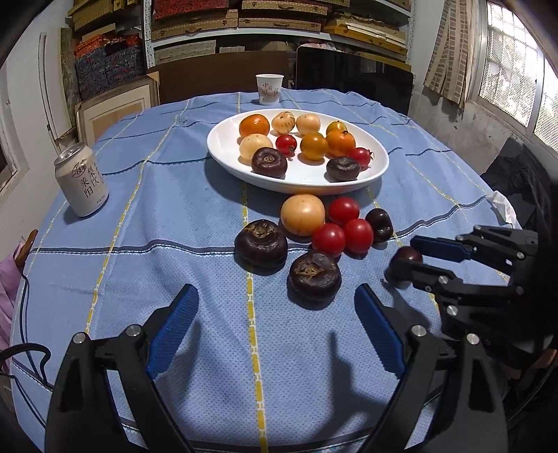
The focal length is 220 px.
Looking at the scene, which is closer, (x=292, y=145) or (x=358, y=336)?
(x=358, y=336)

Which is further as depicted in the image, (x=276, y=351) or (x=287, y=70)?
(x=287, y=70)

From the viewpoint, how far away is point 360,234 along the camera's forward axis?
0.177 meters

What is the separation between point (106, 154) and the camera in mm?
316

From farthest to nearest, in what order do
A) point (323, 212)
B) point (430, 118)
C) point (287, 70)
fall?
point (430, 118), point (287, 70), point (323, 212)

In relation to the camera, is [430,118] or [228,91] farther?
[430,118]

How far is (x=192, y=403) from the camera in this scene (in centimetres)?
9.8

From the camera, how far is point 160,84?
3.107ft

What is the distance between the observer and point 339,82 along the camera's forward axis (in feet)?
3.688

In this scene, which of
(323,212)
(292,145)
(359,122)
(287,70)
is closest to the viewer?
(323,212)

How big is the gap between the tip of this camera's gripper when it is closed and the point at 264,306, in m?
0.034

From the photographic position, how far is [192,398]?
0.330 feet

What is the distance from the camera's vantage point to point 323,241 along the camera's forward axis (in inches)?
6.75

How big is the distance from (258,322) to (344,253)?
0.321 feet

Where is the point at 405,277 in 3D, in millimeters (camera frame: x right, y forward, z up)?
(103, 146, -38)

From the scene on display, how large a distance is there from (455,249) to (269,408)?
0.596ft

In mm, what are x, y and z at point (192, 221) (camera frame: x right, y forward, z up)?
(-85, 209, 9)

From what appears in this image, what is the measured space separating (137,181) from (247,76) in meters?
1.204

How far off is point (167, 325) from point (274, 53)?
1.473m

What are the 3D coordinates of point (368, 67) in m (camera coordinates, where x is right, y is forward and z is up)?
(0.635, 1.061, 1.121)

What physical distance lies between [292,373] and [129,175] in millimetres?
331

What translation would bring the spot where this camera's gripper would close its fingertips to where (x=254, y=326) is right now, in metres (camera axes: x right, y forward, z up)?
(-0.015, 0.012, -0.035)

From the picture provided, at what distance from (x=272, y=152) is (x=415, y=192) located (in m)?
0.211

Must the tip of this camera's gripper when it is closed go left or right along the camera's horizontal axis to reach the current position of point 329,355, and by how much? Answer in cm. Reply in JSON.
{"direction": "right", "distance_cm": 3.8}

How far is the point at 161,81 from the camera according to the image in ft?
3.073

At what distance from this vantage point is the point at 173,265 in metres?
0.165

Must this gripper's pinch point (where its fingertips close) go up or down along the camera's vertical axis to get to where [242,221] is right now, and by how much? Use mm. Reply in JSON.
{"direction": "up", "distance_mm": 44}
